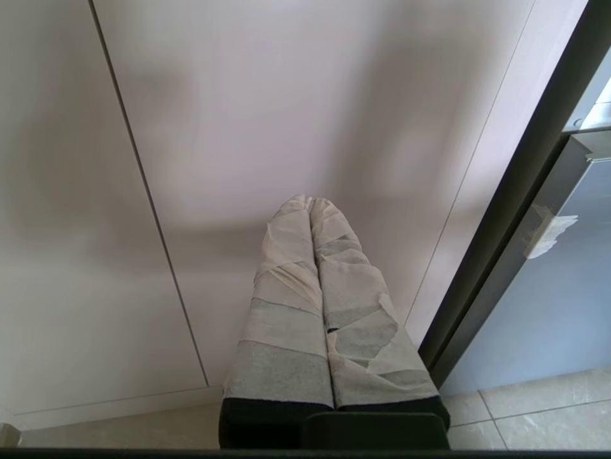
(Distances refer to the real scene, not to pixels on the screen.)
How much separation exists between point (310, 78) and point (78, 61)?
24.0cm

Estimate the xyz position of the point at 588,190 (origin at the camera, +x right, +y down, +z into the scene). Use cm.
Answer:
(37.9, -5.2, 58.4)

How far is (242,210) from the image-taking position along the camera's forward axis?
0.589 metres

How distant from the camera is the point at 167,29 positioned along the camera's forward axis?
0.389 metres

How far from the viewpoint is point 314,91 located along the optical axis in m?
0.479

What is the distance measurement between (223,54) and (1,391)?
87.5 centimetres

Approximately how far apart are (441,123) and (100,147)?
42.8 centimetres

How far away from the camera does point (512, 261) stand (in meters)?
0.721

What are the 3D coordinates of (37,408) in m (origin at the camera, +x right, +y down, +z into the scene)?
(-0.637, 0.426, 0.921)

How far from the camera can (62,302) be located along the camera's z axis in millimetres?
646

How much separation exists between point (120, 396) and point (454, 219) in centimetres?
84.6

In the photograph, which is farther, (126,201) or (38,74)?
(126,201)

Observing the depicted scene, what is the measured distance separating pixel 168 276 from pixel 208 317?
152 millimetres

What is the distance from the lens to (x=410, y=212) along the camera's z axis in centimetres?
67.4

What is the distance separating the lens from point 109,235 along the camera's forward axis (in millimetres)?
564

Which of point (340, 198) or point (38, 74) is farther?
point (340, 198)

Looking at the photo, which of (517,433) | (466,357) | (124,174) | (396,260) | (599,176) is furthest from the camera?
(517,433)

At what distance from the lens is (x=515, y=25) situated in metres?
0.480

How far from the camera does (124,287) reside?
65.4 centimetres

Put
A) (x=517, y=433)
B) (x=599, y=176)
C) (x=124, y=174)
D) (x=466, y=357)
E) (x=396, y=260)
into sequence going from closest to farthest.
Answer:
1. (x=124, y=174)
2. (x=599, y=176)
3. (x=396, y=260)
4. (x=466, y=357)
5. (x=517, y=433)

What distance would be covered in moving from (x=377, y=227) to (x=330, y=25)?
1.123ft

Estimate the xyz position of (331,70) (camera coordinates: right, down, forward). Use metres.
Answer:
(0.028, -0.176, 0.465)

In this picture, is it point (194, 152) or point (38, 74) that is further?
point (194, 152)
